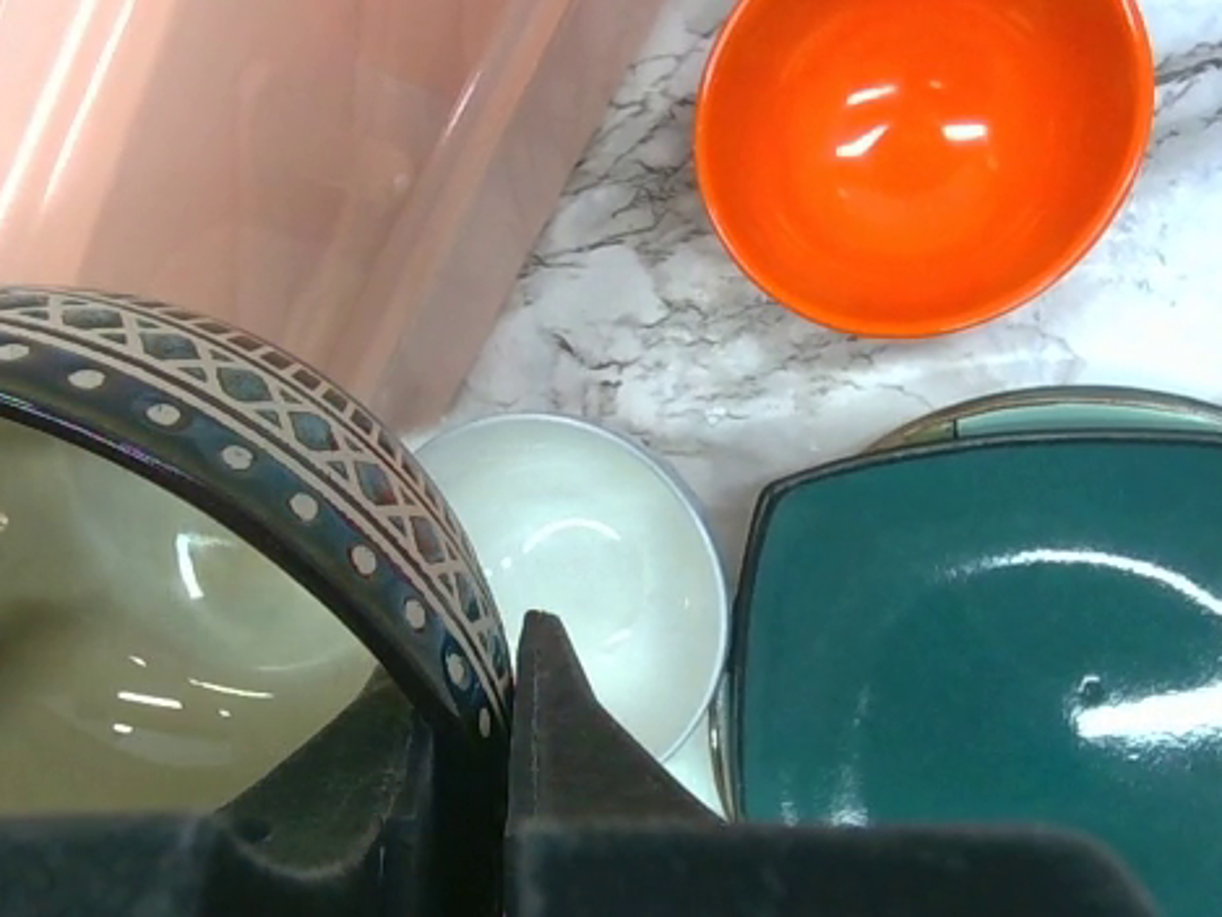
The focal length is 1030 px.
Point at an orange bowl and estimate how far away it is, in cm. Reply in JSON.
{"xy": [926, 110], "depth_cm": 28.6}
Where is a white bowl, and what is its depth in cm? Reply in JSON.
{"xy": [584, 527], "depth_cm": 35.9}
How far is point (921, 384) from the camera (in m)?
0.321
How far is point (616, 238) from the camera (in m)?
0.347
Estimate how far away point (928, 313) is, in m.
0.270
